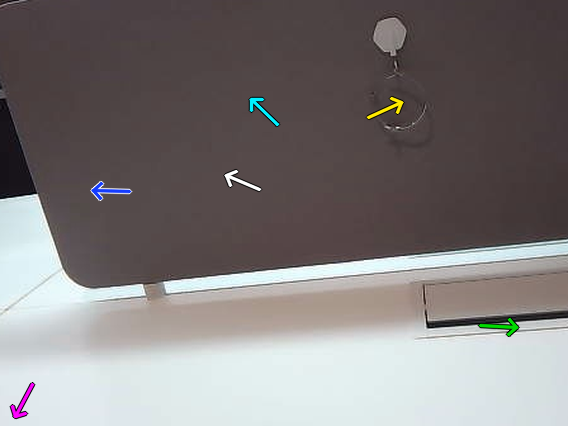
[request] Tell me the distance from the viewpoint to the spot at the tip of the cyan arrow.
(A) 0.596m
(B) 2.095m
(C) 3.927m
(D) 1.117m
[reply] (A) 0.596m
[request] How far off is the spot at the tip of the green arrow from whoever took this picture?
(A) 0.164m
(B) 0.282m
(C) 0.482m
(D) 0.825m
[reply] (C) 0.482m
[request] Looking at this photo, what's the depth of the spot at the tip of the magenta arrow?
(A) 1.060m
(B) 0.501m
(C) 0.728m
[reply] (B) 0.501m
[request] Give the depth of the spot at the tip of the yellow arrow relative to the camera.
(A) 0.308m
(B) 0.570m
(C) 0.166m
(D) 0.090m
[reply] (B) 0.570m
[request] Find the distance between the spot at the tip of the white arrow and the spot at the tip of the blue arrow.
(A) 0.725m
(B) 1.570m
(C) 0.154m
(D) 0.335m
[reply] (C) 0.154m
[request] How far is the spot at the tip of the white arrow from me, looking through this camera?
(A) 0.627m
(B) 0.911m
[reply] (A) 0.627m
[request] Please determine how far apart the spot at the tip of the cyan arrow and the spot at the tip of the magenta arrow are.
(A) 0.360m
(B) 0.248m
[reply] (A) 0.360m
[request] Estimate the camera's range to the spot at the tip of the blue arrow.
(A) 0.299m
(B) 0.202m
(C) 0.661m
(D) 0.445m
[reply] (C) 0.661m
